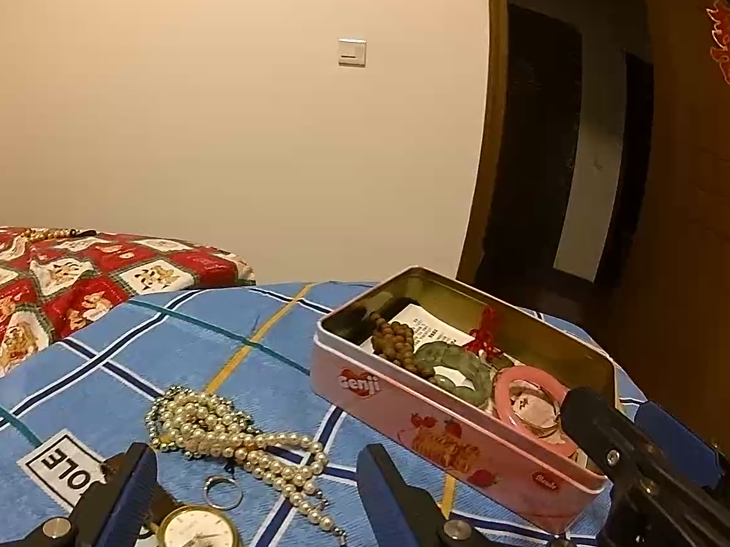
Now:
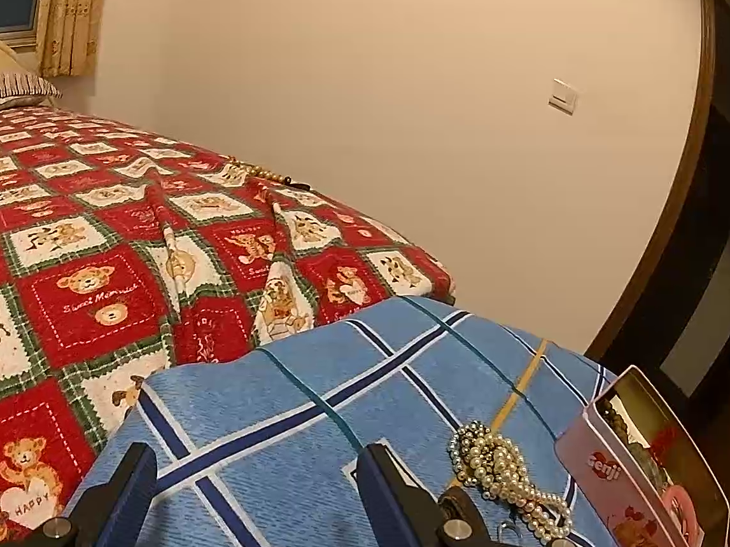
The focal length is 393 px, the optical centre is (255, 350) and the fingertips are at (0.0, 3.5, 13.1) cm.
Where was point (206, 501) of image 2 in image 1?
out of view
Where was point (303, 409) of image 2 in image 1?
out of view
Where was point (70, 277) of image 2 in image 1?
out of view
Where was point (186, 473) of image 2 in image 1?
out of view
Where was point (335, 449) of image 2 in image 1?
[12, 447]
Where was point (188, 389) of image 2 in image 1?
out of view
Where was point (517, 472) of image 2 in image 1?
[221, 423]
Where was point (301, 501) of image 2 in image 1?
out of view
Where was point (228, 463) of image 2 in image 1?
out of view
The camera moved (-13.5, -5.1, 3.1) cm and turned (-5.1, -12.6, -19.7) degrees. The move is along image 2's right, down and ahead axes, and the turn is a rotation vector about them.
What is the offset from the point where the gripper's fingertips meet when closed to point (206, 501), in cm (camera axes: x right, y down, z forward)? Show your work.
Same point in image 1: out of view, so can't triangulate
Depth by eye ≈ 13.7 cm
Right of the camera ≈ -1.8 cm
Down from the camera ≈ 5.6 cm
Offset = (right, down, depth) - fingertips = (-1.8, 5.6, 13.7) - (0.0, 3.5, 13.1) = (-1.8, 2.1, 0.6) cm
Is that point where the fingertips would close? no
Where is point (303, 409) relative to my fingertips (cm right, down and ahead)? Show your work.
Same point in image 1: out of view, so can't triangulate
Depth by eye ≈ 18.8 cm
Right of the camera = (x - centre x) * depth / focal length = (303 - 255) * 18.8 / 393 = 2.3 cm
Down from the camera = (y - centre y) * depth / focal length = (409 - 350) * 18.8 / 393 = 2.8 cm
Offset = (right, down, depth) - fingertips = (2.3, 2.8, 18.8) - (0.0, 3.5, 13.1) = (2.3, -0.7, 5.7) cm
Is that point where the fingertips would close? no
